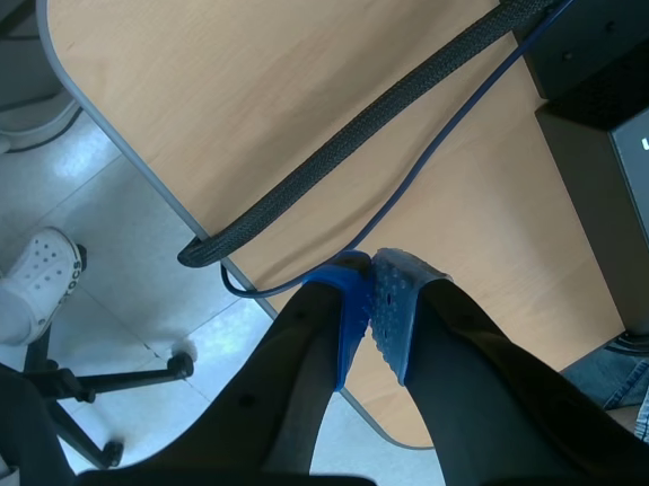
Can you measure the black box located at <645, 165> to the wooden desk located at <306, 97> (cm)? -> 20.0
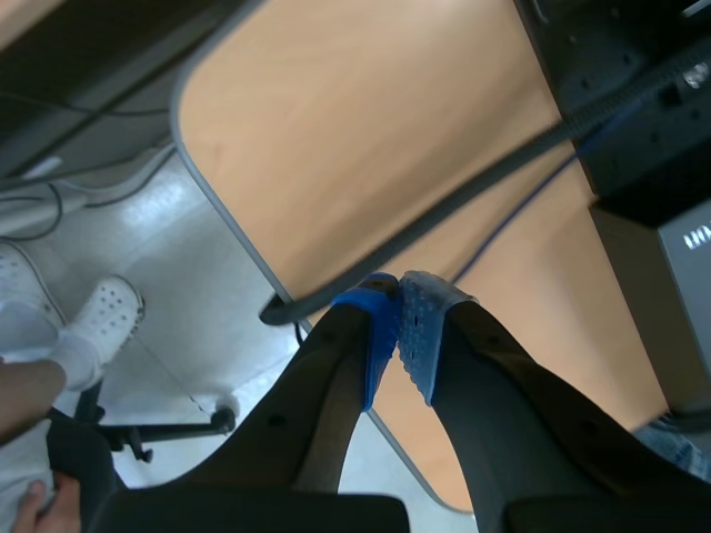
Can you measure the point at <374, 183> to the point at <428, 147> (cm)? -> 4.5
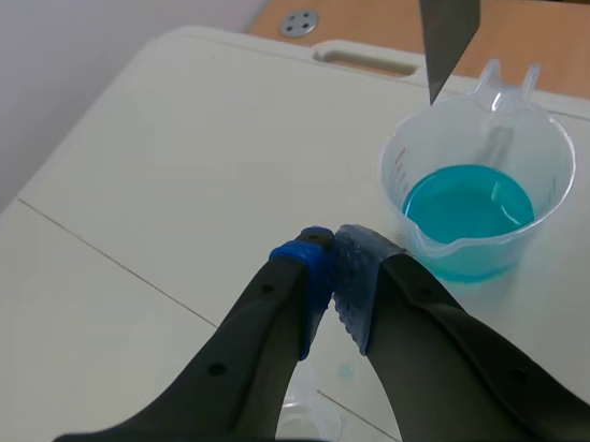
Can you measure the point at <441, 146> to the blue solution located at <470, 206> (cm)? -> 4.4
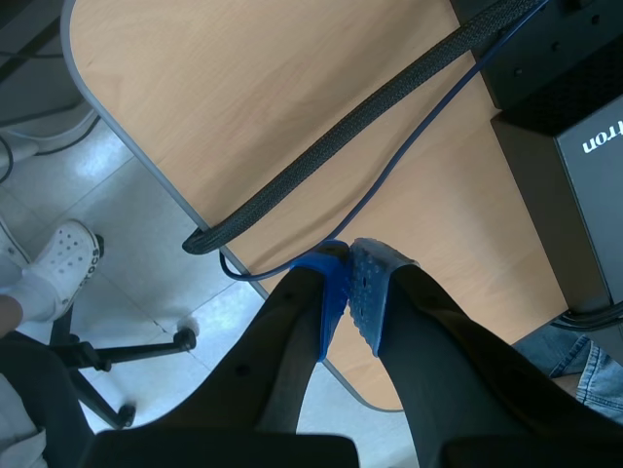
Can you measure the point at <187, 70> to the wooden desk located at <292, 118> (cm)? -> 7.8
